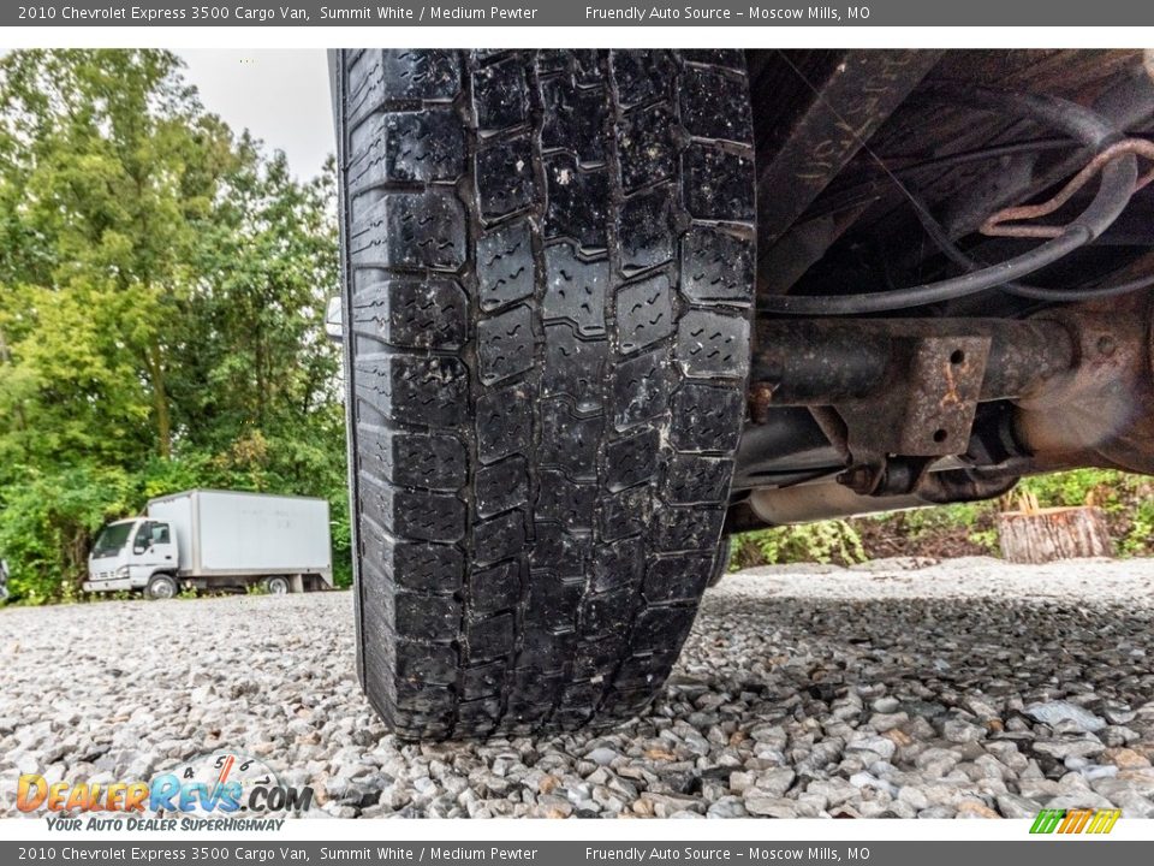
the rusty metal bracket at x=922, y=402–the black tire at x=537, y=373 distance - 388 millimetres
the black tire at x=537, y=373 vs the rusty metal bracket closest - The black tire
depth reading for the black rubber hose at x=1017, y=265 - 854 millimetres
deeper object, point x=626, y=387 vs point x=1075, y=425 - Point x=1075, y=425
